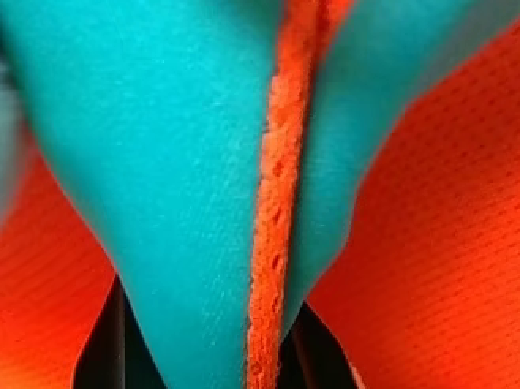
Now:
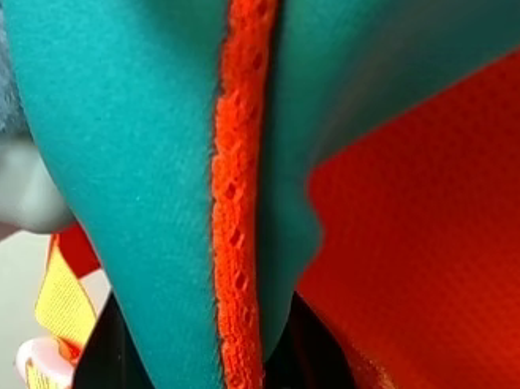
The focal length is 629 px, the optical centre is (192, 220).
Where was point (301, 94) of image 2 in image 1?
moved
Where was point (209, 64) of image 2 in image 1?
moved
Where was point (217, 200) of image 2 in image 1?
moved
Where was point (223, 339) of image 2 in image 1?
moved
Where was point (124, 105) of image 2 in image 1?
moved
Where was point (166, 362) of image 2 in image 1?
moved
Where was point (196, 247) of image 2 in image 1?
moved
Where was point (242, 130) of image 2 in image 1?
moved
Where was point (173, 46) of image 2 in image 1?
moved
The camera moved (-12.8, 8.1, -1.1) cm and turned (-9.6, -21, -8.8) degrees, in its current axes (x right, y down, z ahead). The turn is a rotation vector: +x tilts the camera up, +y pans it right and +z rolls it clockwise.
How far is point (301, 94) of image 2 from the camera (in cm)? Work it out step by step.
Same point in image 1: it moved, so can't triangulate
Depth: about 6.8 cm
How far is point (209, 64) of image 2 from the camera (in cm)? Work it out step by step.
Same point in image 1: it moved, so can't triangulate
Depth: about 6.3 cm
